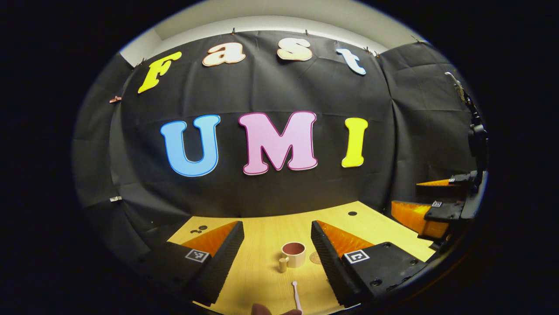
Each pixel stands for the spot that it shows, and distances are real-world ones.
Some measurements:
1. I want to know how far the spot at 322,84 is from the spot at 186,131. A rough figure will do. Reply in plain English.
It comes to 0.73 metres.
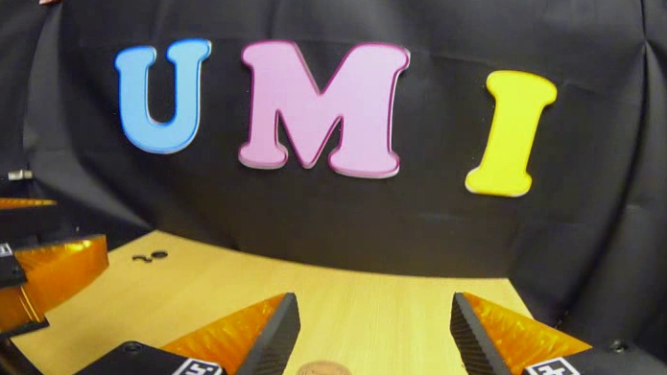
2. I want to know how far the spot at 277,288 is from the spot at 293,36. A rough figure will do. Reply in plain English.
It comes to 0.67 metres.
